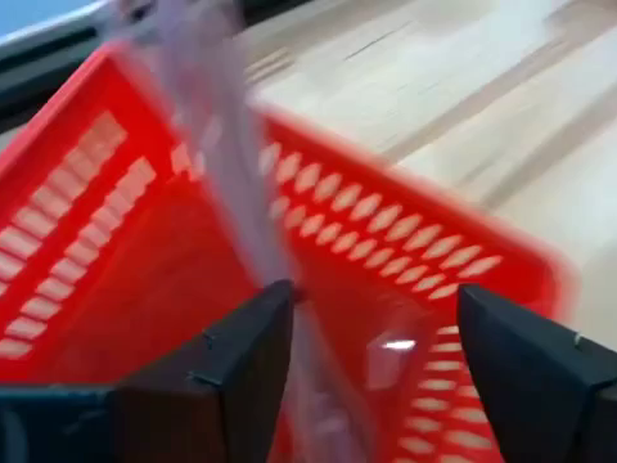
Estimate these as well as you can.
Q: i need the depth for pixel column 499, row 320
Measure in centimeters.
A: 7.9 centimeters
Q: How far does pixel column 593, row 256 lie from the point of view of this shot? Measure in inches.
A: 7.1 inches
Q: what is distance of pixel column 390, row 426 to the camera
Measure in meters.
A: 0.140 meters
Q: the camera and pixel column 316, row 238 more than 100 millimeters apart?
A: yep
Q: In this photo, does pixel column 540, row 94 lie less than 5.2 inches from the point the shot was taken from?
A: nope
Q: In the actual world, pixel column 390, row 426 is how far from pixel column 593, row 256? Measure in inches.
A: 4.8 inches
